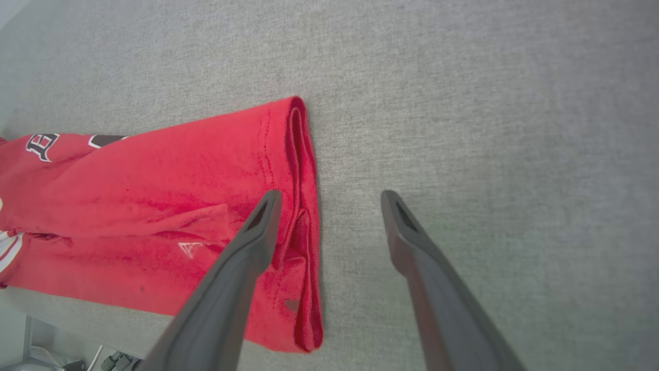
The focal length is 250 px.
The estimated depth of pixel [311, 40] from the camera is fifteen centimetres.
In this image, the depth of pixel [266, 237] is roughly nine centimetres.
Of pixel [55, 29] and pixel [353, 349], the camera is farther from pixel [55, 29].
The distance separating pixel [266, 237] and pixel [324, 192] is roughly six centimetres.
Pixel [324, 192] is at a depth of fourteen centimetres.
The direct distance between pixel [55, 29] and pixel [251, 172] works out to thirty-eight centimetres.
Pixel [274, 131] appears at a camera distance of thirteen centimetres.
